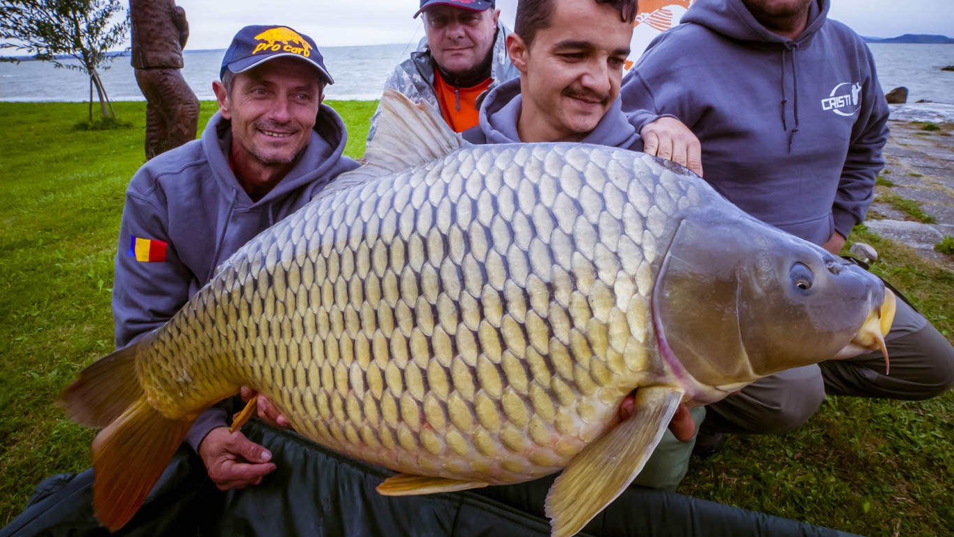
How long is the large common carp physically? (Unit: mm) Roughly is fine. approx. 865 mm
Which has more distance from the camera: the large common carp or the gray hoodie seen at 204,224? the gray hoodie
In the actual world, the black baseball cap seen at 272,49 is how far from the large common carp seen at 483,318? (Unit: mm) Roughly is fine. approx. 705 mm
